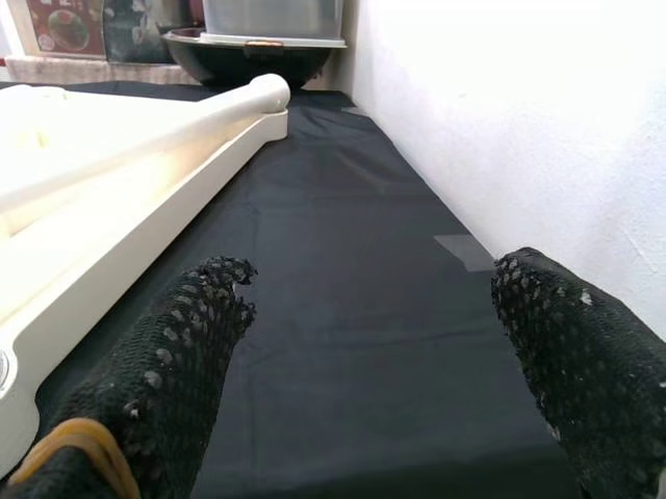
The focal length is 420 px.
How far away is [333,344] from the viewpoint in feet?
0.787

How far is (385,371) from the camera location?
0.223 meters

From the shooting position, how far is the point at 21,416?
173 mm

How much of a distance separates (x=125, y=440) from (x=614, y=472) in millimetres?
70

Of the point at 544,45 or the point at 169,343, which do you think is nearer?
the point at 169,343

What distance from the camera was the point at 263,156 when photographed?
0.506 metres

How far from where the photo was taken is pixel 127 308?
0.852 ft

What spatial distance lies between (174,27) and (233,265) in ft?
3.682

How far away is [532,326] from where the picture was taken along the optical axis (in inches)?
3.24

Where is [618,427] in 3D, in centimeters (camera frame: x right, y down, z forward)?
(4.2, 2.7, 6.2)

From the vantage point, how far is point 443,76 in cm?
44.9

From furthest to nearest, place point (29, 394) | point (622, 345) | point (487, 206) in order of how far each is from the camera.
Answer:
1. point (487, 206)
2. point (29, 394)
3. point (622, 345)

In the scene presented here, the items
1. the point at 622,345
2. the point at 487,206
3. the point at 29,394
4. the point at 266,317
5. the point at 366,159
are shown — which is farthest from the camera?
the point at 366,159

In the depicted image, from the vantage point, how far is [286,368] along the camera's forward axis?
8.71 inches

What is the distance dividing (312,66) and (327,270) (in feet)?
2.170

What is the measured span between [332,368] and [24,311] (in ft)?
0.514

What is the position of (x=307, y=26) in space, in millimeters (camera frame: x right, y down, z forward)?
(-48, -409, 783)

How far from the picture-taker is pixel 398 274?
0.308 m

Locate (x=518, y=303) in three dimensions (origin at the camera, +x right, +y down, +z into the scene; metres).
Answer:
(0.039, 0.012, 0.088)

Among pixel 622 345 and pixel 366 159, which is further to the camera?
pixel 366 159

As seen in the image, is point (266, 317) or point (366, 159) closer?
point (266, 317)

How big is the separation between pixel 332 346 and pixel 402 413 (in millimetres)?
55

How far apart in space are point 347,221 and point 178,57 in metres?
0.657
